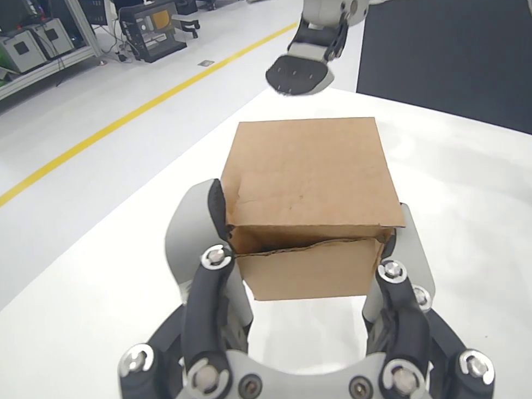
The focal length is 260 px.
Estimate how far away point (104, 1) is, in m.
2.19
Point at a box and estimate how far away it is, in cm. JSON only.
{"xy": [315, 209], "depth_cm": 10.8}
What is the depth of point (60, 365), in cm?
24.3
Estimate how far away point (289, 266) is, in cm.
12.1
